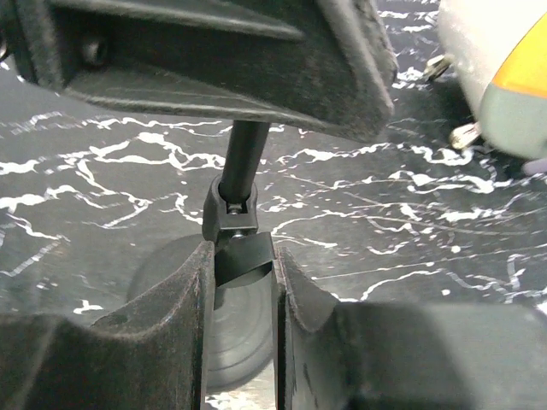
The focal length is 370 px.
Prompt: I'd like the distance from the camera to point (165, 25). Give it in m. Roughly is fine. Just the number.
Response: 0.08

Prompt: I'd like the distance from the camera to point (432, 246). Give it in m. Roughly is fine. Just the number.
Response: 0.34

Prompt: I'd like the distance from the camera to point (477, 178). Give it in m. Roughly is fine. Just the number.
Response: 0.41

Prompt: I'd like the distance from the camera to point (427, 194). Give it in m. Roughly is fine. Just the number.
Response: 0.38

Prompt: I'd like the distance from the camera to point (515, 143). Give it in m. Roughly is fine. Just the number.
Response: 0.39

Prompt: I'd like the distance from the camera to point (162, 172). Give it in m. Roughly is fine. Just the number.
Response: 0.32

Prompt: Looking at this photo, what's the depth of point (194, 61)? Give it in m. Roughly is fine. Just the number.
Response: 0.09

